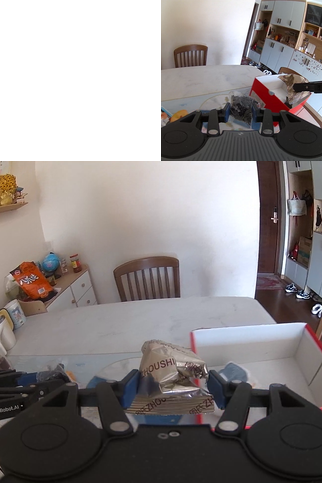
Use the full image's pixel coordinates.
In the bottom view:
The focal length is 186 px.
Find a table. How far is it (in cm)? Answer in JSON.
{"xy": [134, 322], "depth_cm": 61.0}
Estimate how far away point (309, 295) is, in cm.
203.8
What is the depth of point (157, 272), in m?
1.251
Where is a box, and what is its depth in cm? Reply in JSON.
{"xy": [313, 352], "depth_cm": 32.1}
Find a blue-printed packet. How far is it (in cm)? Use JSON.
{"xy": [235, 372], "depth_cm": 34.2}
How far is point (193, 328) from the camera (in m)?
0.555
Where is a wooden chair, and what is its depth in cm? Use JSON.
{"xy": [146, 279], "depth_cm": 126.6}
